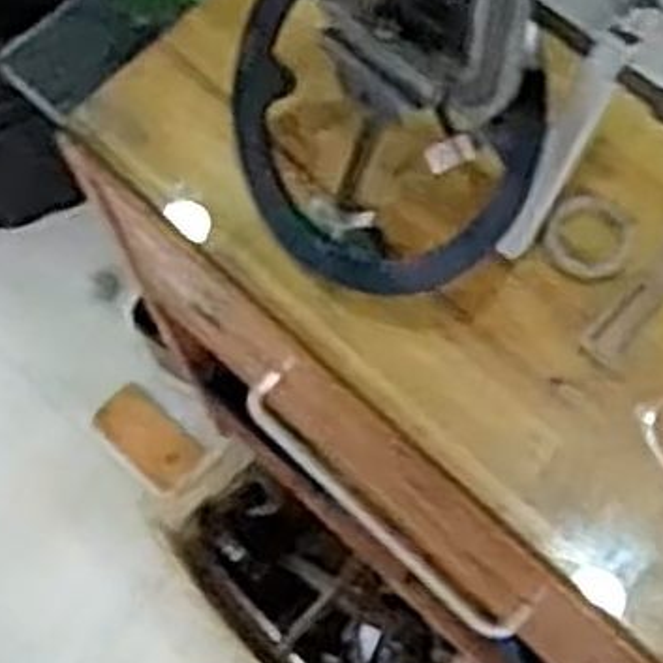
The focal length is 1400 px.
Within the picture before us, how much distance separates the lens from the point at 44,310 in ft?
6.020

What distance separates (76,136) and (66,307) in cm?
108.5

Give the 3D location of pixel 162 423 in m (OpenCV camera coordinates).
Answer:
(-0.192, 0.104, 1.612)

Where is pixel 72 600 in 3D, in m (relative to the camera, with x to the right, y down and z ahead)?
(-0.261, 0.271, 1.444)

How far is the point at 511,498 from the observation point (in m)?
0.677

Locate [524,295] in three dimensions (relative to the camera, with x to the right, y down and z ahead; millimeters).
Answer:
(98, -18, 702)

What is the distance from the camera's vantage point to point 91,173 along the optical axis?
794 mm

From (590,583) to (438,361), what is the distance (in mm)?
131

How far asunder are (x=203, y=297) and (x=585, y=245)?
239 mm

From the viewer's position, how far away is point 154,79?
769mm

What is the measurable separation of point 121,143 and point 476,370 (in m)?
0.236

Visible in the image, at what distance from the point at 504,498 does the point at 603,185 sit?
0.173 m

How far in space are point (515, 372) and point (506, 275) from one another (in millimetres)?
55

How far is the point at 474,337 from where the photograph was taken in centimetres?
70.0

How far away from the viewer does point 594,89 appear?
2.098 ft

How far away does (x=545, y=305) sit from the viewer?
69.6 cm

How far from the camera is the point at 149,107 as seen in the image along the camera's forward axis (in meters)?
0.767

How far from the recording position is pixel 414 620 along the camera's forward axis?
1197 millimetres
